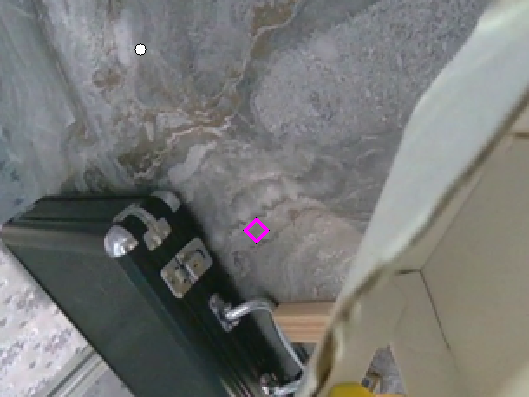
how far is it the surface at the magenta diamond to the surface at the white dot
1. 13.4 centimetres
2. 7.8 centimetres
1

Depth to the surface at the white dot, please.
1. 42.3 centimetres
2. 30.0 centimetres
2

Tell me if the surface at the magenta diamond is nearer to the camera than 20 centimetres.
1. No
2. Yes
1

